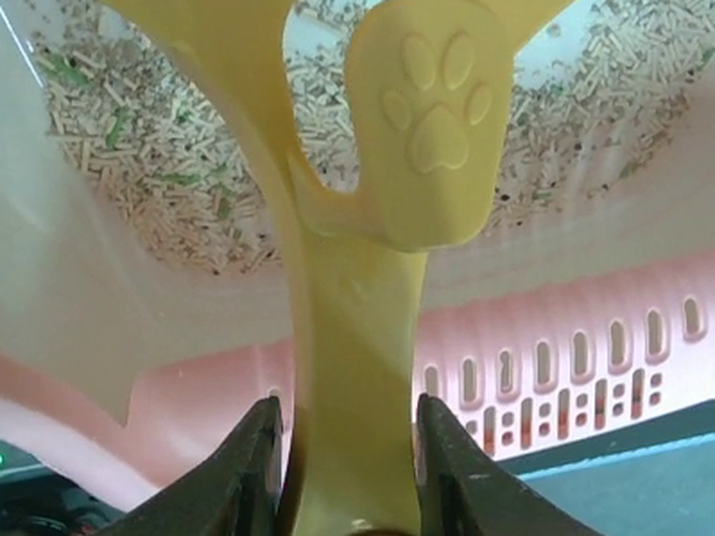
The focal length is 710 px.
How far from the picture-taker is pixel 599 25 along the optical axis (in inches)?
9.36

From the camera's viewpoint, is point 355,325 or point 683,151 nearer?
point 355,325

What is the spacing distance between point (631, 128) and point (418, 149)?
21.4 cm

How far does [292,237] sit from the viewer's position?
10.2cm

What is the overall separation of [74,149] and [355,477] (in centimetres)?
15.6

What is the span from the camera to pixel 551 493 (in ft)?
1.657

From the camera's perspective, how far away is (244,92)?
9.3 cm

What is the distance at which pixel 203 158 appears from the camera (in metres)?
0.240

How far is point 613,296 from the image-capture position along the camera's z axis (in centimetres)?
21.6

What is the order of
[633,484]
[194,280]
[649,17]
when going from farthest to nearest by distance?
[633,484]
[194,280]
[649,17]

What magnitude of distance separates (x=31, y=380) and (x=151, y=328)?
135mm

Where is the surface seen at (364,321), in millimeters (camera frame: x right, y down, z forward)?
(1, 8, 109)

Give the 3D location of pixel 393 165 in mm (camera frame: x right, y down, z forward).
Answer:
(4, -12, 88)

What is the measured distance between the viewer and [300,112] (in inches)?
9.29

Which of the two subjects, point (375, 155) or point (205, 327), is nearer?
point (375, 155)

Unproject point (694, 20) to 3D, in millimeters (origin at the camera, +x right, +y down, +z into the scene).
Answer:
(114, -84, 243)

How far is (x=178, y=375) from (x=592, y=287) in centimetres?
12.7

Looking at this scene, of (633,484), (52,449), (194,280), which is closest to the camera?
(52,449)

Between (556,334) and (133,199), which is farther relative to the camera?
(133,199)

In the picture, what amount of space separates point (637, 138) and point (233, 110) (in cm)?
22.3

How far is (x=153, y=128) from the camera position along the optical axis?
228 millimetres

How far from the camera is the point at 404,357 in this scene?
0.373 ft
